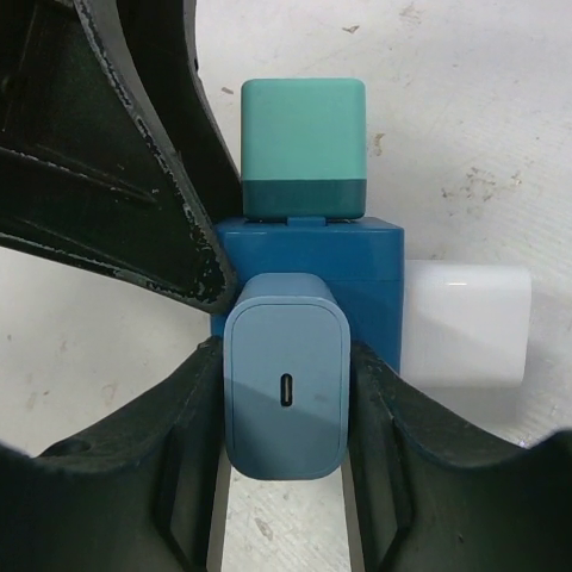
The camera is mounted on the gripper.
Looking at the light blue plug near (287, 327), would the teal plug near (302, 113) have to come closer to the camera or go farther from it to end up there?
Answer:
closer
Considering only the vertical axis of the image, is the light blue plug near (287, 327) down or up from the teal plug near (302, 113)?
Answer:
down
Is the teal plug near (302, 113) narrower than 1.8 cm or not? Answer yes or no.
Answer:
no
